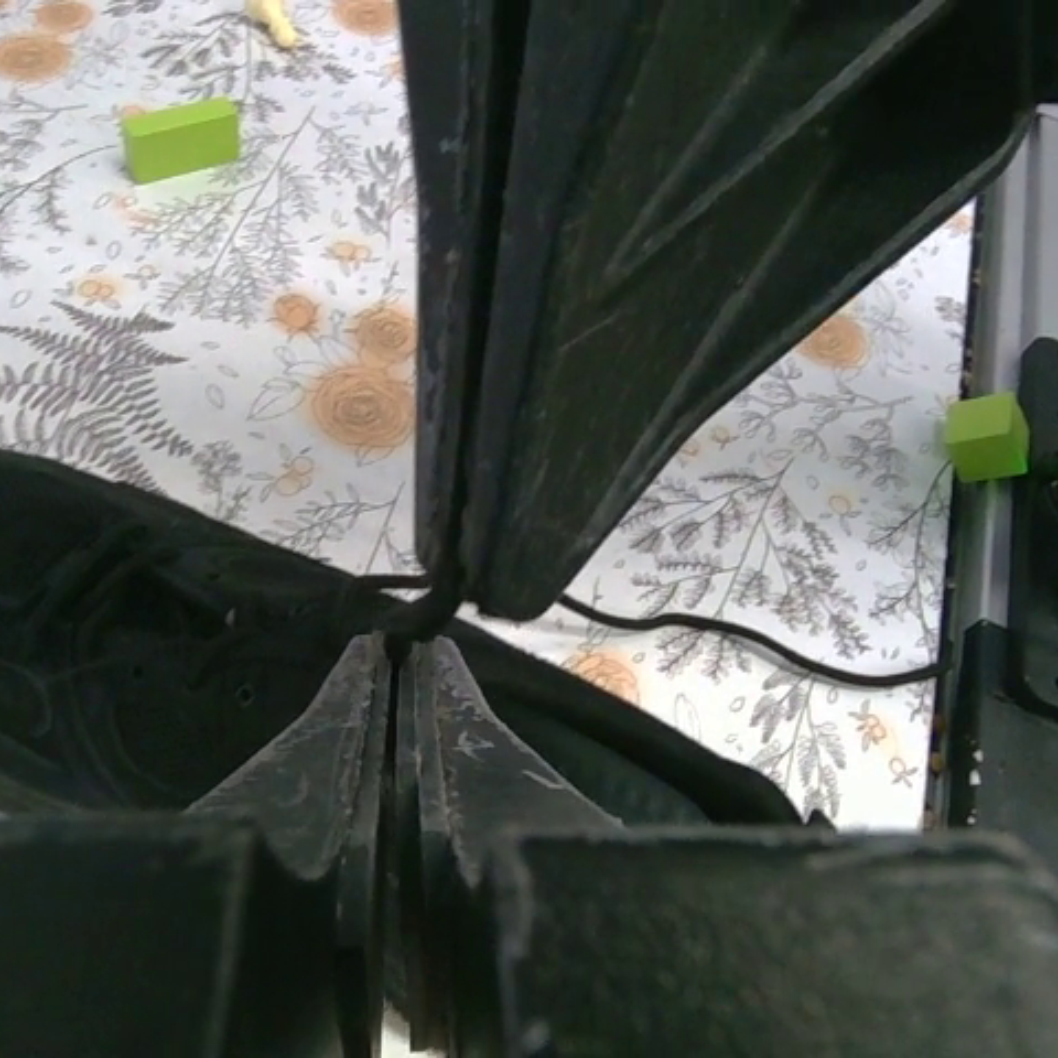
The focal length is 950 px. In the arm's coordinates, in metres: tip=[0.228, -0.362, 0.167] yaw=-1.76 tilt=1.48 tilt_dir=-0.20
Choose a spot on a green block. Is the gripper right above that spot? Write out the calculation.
Green block: at (186, 137)
Spot straight below the gripper: (407, 658)
Gap right in the image ≈ -0.087 m
Gap up in the image ≈ 0.314 m
Image right, in the arm's axes = (cos(yaw), sin(yaw)) = (cos(-1.76), sin(-1.76)) = (-0.188, -0.982)
Image up, in the arm's axes = (-sin(yaw), cos(yaw)) = (0.982, -0.188)
Move = gap right × image right + gap up × image up = -0.087 × (-0.188, -0.982) + 0.314 × (0.982, -0.188) = (0.325, 0.026) m
New position = tip + move = (0.228, -0.362) + (0.325, 0.026) = (0.553, -0.336) m
Length of the move = √(0.325² + 0.026²) = 0.326 m
Lined up (within 0.02 m)? 0.326 ≥ 0.02, so no
